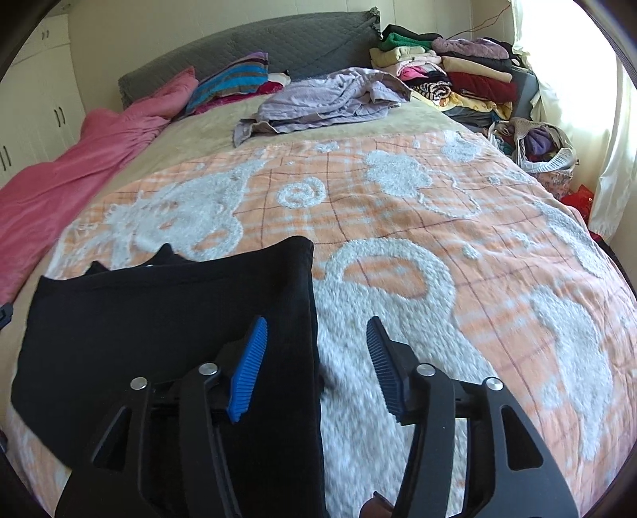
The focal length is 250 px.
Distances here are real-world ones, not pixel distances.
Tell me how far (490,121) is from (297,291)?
1.597 metres

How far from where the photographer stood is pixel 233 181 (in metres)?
0.339

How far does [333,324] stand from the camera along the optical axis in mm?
169

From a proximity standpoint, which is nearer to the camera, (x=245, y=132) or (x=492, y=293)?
(x=492, y=293)

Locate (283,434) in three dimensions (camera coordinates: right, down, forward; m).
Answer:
(-0.018, 0.094, 0.108)

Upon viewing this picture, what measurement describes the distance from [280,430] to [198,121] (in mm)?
1261

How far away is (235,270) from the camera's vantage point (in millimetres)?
189

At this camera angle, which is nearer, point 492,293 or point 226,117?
point 492,293

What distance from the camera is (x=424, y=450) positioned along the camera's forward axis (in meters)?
0.041

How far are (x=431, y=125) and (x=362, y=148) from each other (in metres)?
0.265

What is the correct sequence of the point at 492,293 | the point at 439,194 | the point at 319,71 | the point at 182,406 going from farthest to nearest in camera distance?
the point at 319,71
the point at 439,194
the point at 492,293
the point at 182,406

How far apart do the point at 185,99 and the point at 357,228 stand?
63.37 inches

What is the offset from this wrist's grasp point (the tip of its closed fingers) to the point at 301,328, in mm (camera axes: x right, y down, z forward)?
(-10, 5, 19)

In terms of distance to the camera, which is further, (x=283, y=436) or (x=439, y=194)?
(x=439, y=194)

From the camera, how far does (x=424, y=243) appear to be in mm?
208

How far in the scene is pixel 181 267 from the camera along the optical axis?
19.7 cm

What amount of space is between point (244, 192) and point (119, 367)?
0.261 m

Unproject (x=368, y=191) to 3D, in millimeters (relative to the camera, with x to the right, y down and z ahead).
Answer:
(62, -84, 281)

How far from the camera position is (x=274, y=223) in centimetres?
26.0

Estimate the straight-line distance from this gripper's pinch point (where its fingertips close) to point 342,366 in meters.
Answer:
0.038

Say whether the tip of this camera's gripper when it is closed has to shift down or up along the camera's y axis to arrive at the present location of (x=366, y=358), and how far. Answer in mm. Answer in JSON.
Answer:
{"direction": "down", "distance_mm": 27}

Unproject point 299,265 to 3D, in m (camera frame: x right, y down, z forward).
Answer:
(-0.012, 0.003, 0.174)

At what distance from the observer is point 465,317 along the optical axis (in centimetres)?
15.2

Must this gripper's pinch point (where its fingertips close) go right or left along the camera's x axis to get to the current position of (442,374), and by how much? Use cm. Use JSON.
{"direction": "right", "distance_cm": 4.2}

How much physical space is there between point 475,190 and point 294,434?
32.9 centimetres

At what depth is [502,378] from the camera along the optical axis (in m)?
0.113

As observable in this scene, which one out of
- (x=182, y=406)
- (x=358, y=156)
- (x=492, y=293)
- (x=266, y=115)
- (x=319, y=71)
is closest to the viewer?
(x=182, y=406)
